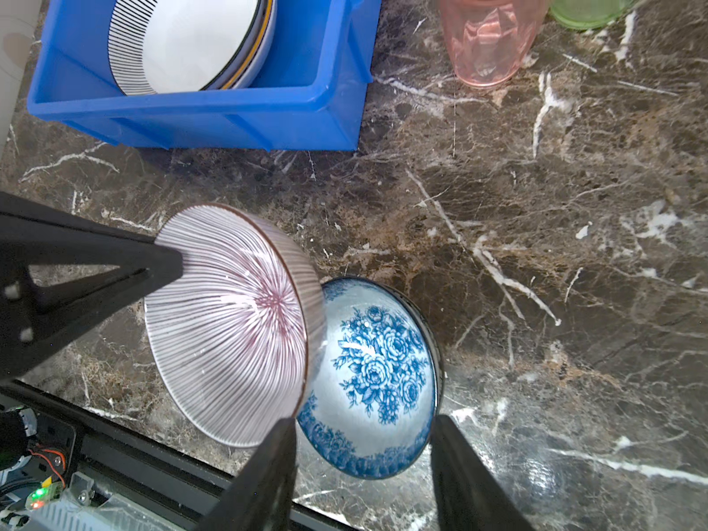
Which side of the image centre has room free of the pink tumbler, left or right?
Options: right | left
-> left
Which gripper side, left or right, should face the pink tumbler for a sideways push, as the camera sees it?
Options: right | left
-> right
